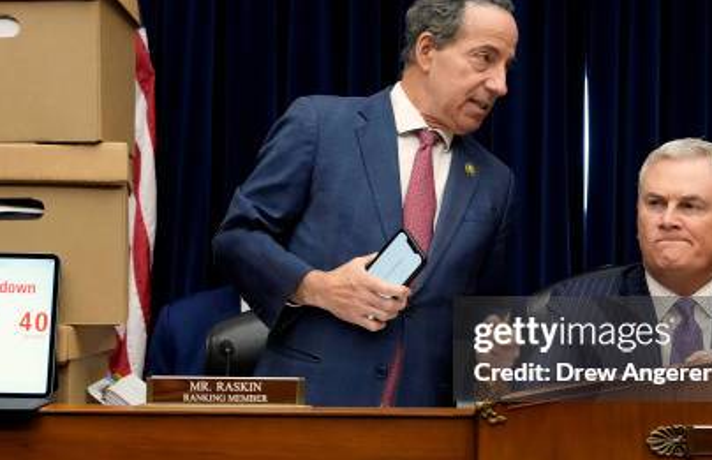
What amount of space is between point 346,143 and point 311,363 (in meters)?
0.43

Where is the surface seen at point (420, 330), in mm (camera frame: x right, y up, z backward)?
(117, -182, -2636)

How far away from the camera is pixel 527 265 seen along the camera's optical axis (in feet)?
17.5

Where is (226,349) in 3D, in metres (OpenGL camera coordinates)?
(-0.21, -0.19, -2.34)

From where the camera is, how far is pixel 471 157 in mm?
2770

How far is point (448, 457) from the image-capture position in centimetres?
193

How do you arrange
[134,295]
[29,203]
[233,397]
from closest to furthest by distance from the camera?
1. [233,397]
2. [29,203]
3. [134,295]

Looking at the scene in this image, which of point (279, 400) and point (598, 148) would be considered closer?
point (279, 400)

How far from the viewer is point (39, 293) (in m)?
2.14

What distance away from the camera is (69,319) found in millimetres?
2260

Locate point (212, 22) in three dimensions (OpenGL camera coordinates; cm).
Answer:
(-51, 74, -520)

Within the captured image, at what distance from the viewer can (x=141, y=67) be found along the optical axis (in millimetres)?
4821

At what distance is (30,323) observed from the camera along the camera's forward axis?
2103mm

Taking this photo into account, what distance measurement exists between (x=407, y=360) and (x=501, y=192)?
1.26 ft

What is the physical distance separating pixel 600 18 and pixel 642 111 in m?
0.38

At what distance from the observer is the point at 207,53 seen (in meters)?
5.18

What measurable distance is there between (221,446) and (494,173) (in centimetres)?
102

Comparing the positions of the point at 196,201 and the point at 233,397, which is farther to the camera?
the point at 196,201

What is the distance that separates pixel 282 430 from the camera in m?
1.95

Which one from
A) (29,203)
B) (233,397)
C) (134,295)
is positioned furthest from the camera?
(134,295)

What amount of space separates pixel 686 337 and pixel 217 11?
3.68 meters

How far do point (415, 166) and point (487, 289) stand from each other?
0.28 m
